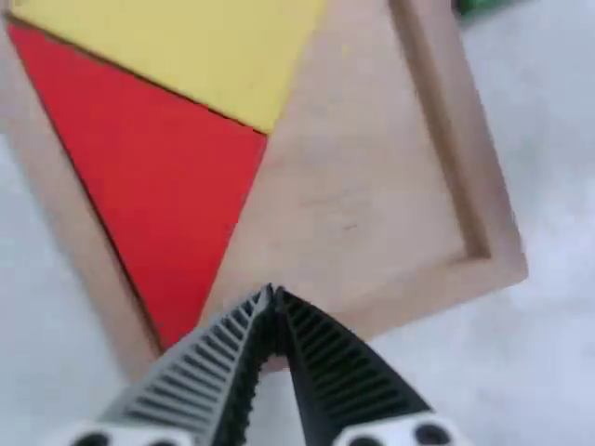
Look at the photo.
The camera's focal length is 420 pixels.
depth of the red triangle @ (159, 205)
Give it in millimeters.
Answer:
114 millimeters
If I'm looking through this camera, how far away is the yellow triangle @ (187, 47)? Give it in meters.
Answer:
0.106 meters
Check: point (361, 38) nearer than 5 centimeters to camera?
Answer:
no
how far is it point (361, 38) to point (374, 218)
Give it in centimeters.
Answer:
4.9 centimeters
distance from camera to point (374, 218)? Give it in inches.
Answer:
4.8 inches
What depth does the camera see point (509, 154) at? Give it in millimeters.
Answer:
124 millimeters
